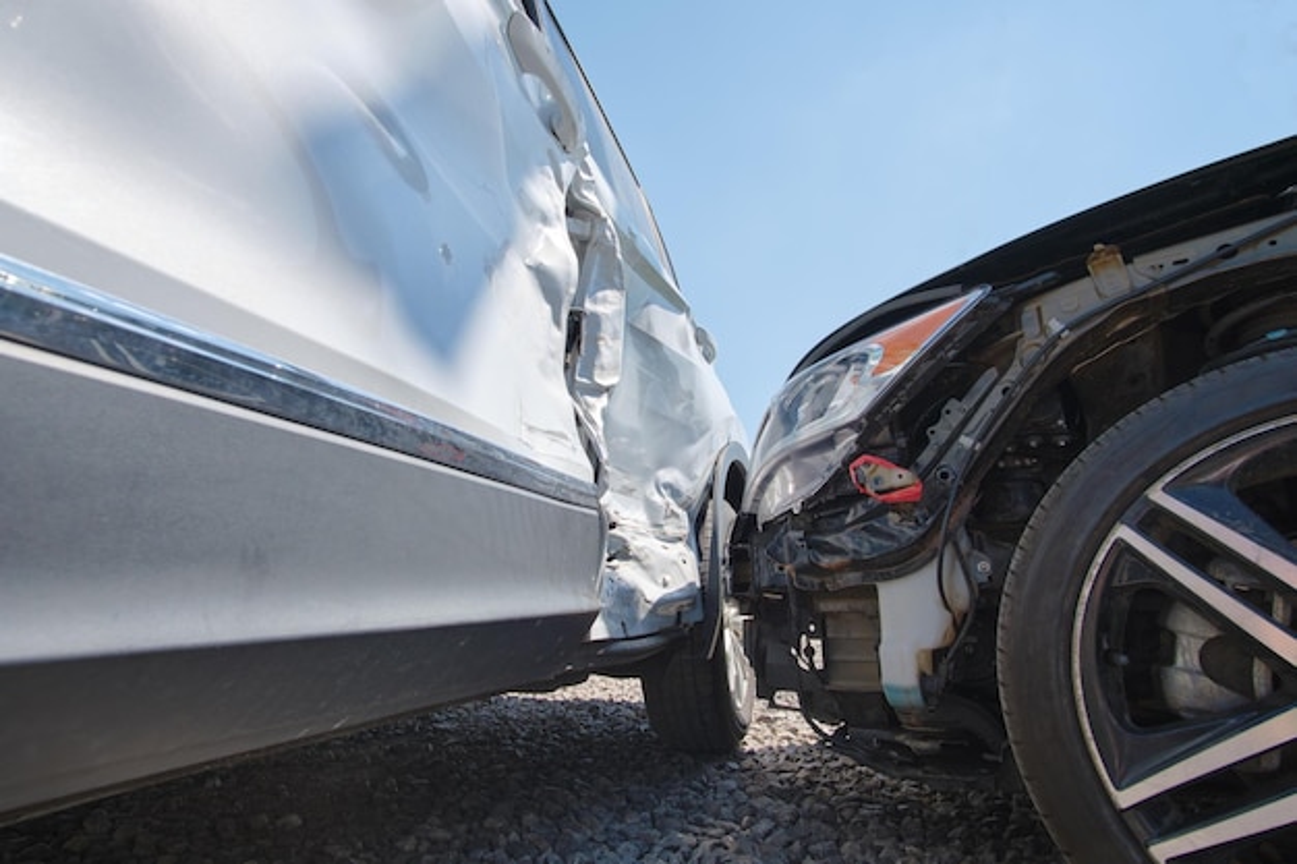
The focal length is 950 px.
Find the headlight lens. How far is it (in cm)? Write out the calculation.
Location: (831, 409)
Endpoints: (744, 508), (976, 291)
Span in pixels = √((976 − 744)² + (508 − 291)²) = 318 px
Physical span ≈ 53.7 cm
Distance = focal length × physical span ÷ span in pixels = 950 × 53.7 ÷ 318 = 160.4 cm
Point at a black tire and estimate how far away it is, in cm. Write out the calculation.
Location: (705, 672)
Endpoints: (697, 753), (724, 502)
Span in pixels = √((724 − 697)² + (753 − 502)²) = 252 px
Physical span ≈ 59.2 cm
Distance = focal length × physical span ÷ span in pixels = 950 × 59.2 ÷ 252 = 223.2 cm
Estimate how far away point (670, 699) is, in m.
2.226
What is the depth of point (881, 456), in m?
1.492
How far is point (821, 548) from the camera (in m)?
1.522
